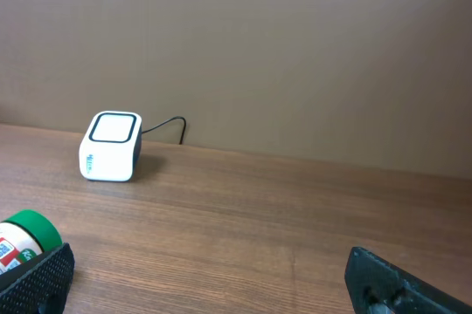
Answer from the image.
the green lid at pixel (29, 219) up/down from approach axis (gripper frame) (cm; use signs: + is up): -10.6
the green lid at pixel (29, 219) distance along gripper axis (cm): 16.0
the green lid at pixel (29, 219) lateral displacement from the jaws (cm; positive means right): -18.4
